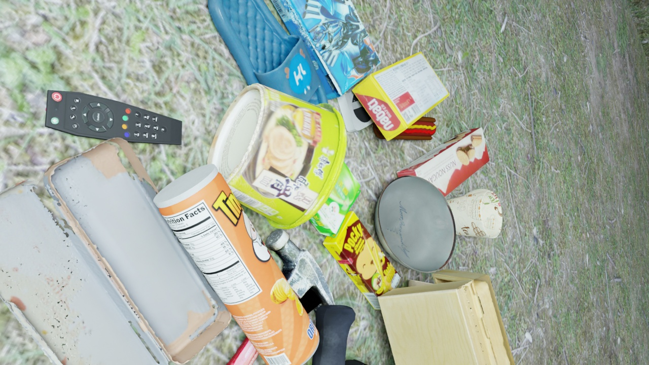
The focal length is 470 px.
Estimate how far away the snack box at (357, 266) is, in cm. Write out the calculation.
Endpoints: (324, 238), (380, 309)
Real span ≈ 12.8 cm
Apparent span = √((380 - 324)² + (309 - 238)²) = 90 px
Distance = focal length · real span / apparent span = 470 · 12.8 / 90 = 66.8 cm
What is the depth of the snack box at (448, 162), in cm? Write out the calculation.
Endpoints: (398, 177), (481, 127)
Real span ≈ 17.6 cm
Apparent span = √((481 - 398)² + (177 - 127)²) = 97 px
Distance = focal length · real span / apparent span = 470 · 17.6 / 97 = 85.3 cm
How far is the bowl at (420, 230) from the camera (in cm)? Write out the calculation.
Endpoints: (414, 176), (415, 270)
Real span ≈ 14.4 cm
Apparent span = √((415 - 414)² + (270 - 176)²) = 94 px
Distance = focal length · real span / apparent span = 470 · 14.4 / 94 = 72.0 cm
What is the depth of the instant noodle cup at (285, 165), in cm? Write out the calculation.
Endpoints: (330, 105), (275, 228)
Real span ≈ 14.2 cm
Apparent span = √((330 - 275)² + (228 - 105)²) = 135 px
Distance = focal length · real span / apparent span = 470 · 14.2 / 135 = 49.4 cm
